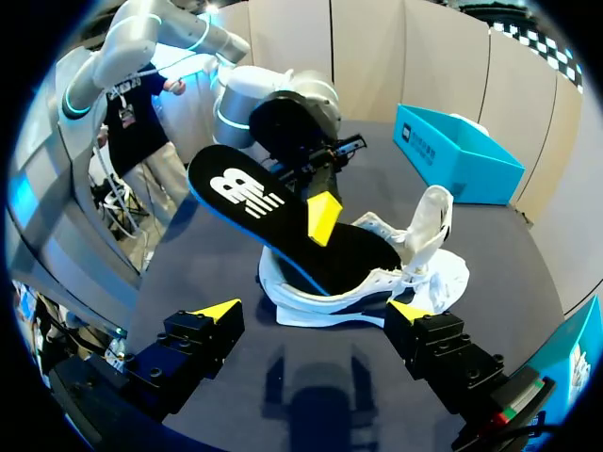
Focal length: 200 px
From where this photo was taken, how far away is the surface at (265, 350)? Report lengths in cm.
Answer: Roughly 21.9 cm from the viewpoint.
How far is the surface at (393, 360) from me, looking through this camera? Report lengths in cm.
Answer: Close to 20.2 cm.
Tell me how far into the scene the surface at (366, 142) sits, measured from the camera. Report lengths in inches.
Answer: That's 24.0 in.
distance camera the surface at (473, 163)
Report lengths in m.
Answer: About 0.307 m from the camera.
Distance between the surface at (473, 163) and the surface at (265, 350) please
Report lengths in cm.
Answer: Just about 51.3 cm.
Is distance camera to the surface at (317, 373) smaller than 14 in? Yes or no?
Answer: Yes.
